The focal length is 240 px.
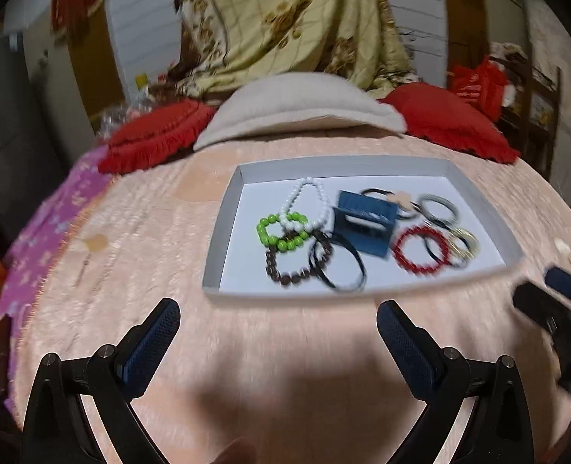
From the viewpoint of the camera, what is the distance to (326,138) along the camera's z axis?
0.440 meters

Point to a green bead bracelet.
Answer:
(270,233)

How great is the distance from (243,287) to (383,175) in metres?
0.254

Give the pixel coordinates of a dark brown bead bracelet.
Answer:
[286,277]

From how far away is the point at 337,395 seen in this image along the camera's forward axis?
13.7 cm

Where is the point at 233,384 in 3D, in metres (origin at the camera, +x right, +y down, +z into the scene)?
(-0.039, 0.114, 0.149)

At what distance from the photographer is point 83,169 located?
535 mm

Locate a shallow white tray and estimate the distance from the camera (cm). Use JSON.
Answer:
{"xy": [227, 217], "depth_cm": 26.7}

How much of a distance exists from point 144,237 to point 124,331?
0.129m

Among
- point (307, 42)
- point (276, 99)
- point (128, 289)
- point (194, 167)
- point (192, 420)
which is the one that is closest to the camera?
point (192, 420)

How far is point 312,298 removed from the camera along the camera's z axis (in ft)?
0.585

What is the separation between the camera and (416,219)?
10.00 inches

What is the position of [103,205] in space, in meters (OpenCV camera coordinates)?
(-0.361, -0.057, 0.370)

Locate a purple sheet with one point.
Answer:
(42, 233)

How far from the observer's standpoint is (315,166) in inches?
12.76

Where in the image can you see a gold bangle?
(464, 244)

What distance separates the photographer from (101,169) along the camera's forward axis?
50.2cm

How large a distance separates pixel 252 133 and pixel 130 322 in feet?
1.308

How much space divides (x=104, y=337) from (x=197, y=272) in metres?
0.129

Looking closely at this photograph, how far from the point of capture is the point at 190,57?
2.477 feet

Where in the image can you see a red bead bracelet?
[419, 250]

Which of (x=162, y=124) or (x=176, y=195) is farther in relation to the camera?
(x=162, y=124)

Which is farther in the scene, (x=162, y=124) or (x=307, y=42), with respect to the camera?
(x=307, y=42)
